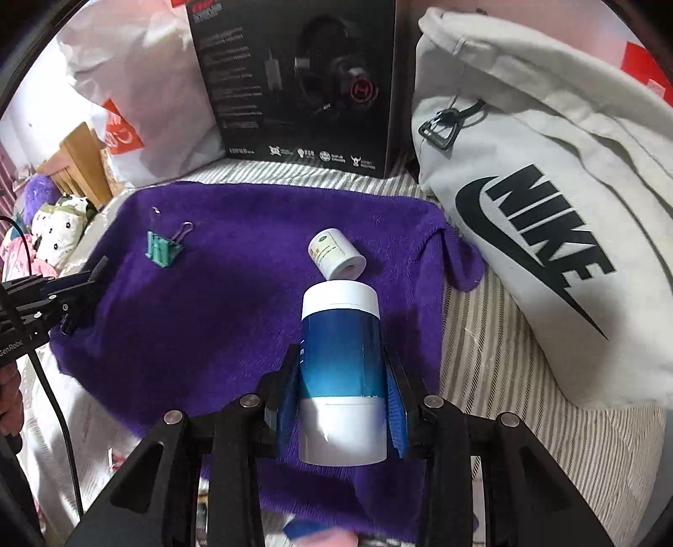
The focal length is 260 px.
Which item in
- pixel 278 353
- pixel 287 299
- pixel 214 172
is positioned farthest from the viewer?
pixel 214 172

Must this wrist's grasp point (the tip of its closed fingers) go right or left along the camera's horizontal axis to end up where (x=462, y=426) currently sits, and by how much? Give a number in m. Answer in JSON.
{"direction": "right", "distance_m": 0.034}

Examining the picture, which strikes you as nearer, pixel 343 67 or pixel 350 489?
pixel 350 489

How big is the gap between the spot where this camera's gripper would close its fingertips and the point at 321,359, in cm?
3.7

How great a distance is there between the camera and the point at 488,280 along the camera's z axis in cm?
18.9

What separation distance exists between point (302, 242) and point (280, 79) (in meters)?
0.17

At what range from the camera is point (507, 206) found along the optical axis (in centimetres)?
13.7

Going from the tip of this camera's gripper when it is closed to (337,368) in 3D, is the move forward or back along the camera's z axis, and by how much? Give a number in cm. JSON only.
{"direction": "back", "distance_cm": 3.8}

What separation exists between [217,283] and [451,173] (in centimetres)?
20.5

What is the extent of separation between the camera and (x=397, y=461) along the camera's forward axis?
10.5cm

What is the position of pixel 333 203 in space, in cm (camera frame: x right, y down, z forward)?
(-0.7, -6.3, 19.0)

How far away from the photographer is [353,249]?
16.8 centimetres

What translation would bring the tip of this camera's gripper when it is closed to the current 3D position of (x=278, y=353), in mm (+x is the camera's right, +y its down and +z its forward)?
(-42, 7, 31)

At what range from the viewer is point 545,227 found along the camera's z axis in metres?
0.12

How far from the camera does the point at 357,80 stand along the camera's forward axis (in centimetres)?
16.9

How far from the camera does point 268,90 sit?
19.6cm

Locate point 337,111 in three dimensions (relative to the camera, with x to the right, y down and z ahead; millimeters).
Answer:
(-4, -164, 202)

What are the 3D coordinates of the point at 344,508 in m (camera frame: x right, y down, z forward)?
(0.001, 0.122, 0.103)

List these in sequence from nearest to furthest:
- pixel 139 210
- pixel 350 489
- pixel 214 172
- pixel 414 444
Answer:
pixel 414 444
pixel 350 489
pixel 139 210
pixel 214 172

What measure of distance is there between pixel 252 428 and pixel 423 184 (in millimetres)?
235

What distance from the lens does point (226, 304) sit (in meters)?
0.18

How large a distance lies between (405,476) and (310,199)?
19.4 centimetres

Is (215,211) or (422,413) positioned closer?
(422,413)

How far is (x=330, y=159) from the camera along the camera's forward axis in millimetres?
256

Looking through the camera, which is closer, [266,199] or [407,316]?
[407,316]

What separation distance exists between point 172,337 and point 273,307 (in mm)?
88

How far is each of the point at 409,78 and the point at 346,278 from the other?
7.39 inches
